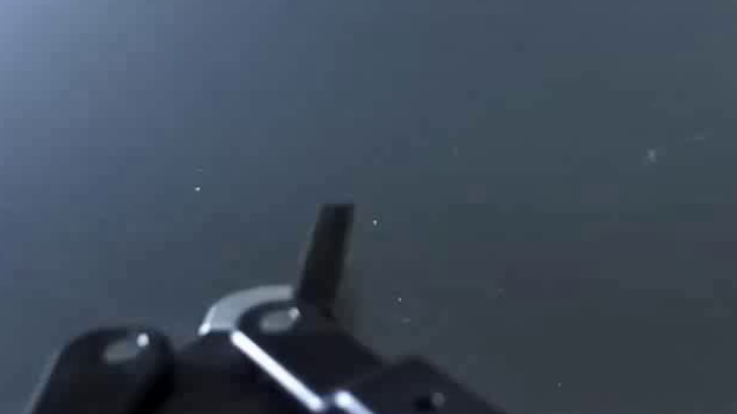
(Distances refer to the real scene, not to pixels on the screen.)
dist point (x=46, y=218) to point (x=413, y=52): 27.1 centimeters
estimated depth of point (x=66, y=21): 55.9 centimeters
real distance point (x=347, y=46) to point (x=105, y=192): 19.0 centimeters
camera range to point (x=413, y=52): 55.6 centimeters
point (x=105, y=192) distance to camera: 59.7 centimeters
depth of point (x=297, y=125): 57.5 centimeters
